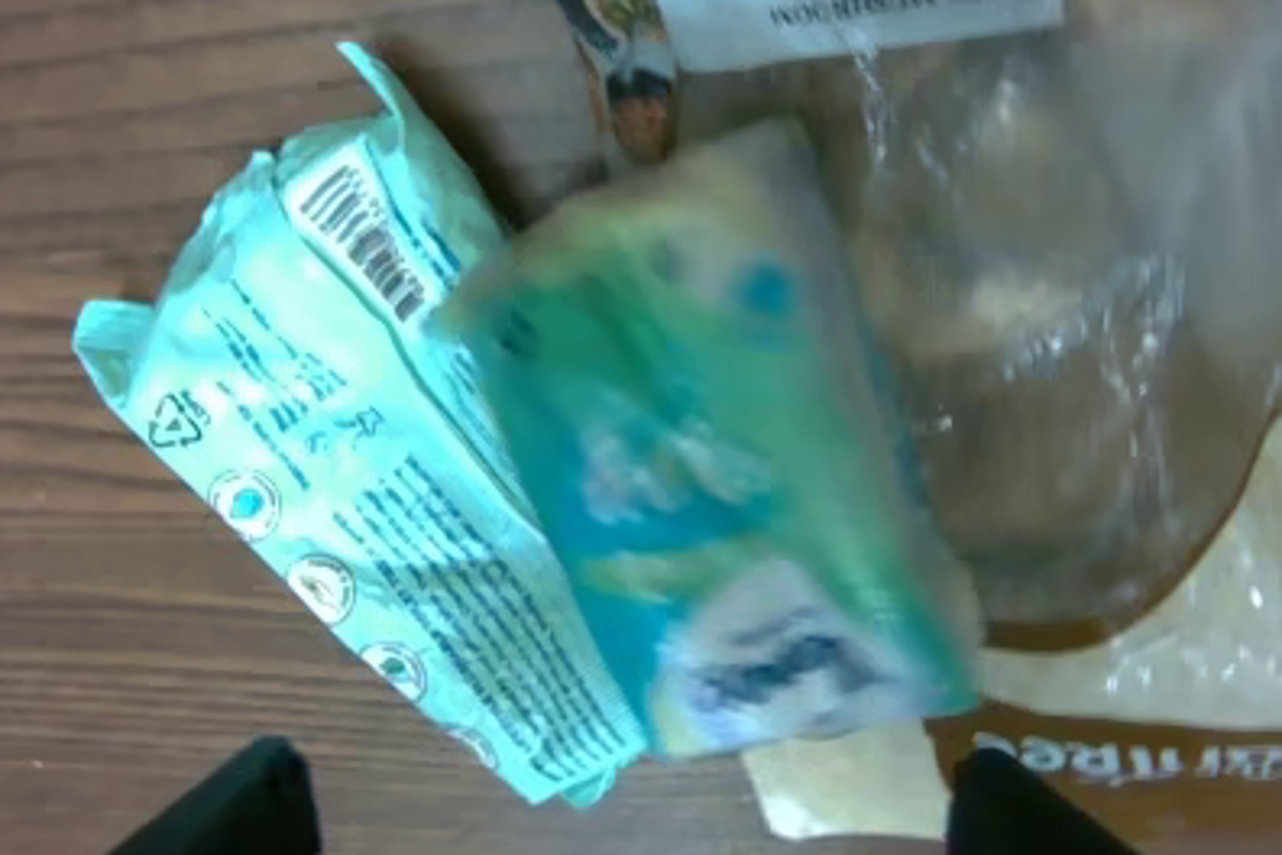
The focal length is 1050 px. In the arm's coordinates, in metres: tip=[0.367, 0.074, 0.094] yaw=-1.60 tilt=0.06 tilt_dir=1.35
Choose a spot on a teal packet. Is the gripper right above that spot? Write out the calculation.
Teal packet: pixel (662, 331)
Where the gripper would land: (676, 562)
Gap right in the image ≈ -0.003 m
Gap up in the image ≈ 0.031 m
Image right, in the arm's axes = (cos(yaw), sin(yaw)) = (cos(-1.60), sin(-1.60)) = (-0.029, -1.000)
Image up, in the arm's axes = (-sin(yaw), cos(yaw)) = (1.000, -0.029)
Move = gap right × image right + gap up × image up = -0.003 × (-0.029, -1.000) + 0.031 × (1.000, -0.029) = (0.031, 0.002) m
Target = tip + move = (0.367, 0.074) + (0.031, 0.002) = (0.398, 0.076) m
Distance to move = √(0.031² + 0.002²) = 0.031 m
Lined up (within 0.02 m)? 0.031 ≥ 0.02, so no
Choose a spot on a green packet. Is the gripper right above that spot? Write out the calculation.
Green packet: pixel (289, 383)
Where the gripper would land: (676, 562)
Gap right in the image ≈ -0.064 m
Gap up in the image ≈ 0.006 m
Image right, in the arm's axes = (cos(yaw), sin(yaw)) = (cos(-1.60), sin(-1.60)) = (-0.029, -1.000)
Image up, in the arm's axes = (-sin(yaw), cos(yaw)) = (1.000, -0.029)
Move = gap right × image right + gap up × image up = -0.064 × (-0.029, -1.000) + 0.006 × (1.000, -0.029) = (0.008, 0.064) m
Target = tip + move = (0.367, 0.074) + (0.008, 0.064) = (0.375, 0.138) m
Distance to move = √(0.008² + 0.064²) = 0.064 m
Lined up (within 0.02 m)? 0.064 ≥ 0.02, so no
